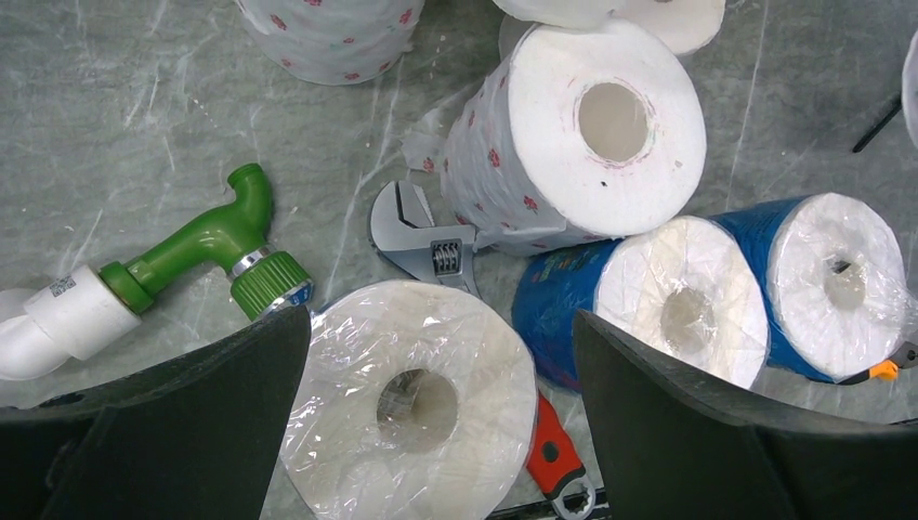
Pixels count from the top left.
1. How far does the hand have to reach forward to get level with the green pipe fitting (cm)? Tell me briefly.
Roughly 8.6 centimeters ahead of the tips.
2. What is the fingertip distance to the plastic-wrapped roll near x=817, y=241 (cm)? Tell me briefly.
approx 25.0 centimeters
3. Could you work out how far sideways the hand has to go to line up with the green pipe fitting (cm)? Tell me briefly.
11.8 centimeters to the left, more or less.
